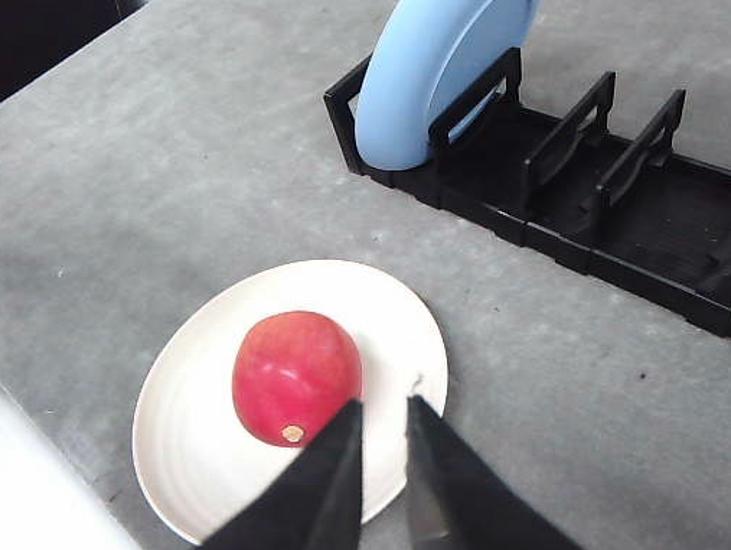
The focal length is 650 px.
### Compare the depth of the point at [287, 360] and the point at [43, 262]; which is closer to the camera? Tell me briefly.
The point at [287, 360], I think.

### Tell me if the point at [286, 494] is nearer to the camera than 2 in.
No.

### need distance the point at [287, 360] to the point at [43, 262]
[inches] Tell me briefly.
Around 13.1 in.

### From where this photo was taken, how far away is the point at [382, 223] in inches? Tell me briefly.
About 20.2 in from the camera.

